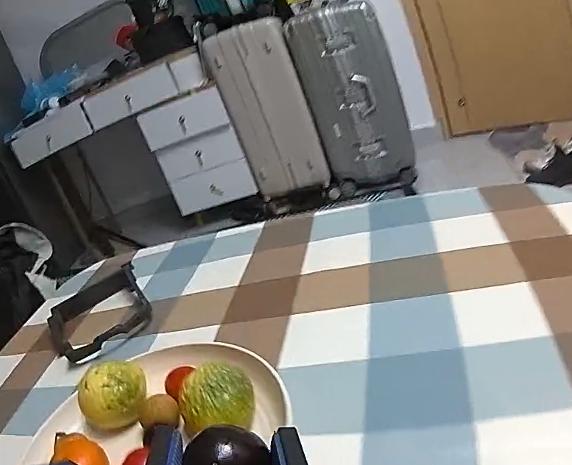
The distance from the camera to the spot at column 121, row 289 comes out to 55.5cm.
The distance from the camera to the spot at column 329, row 174 comes out to 212.8cm.
The distance from the camera to the spot at column 300, row 247 comes out to 50.2cm.
The distance from the camera to the spot at column 489, row 264 comes out to 37.2cm.
The distance from the camera to the spot at column 191, row 187 comes out to 211.6cm.
The distance from the camera to the spot at column 247, row 99 comes out to 196.6cm.
The camera sees the spot at column 339, row 430 at a depth of 25.6cm.
From the spot at column 191, row 187 to the spot at column 339, row 430 it is 195.0cm.
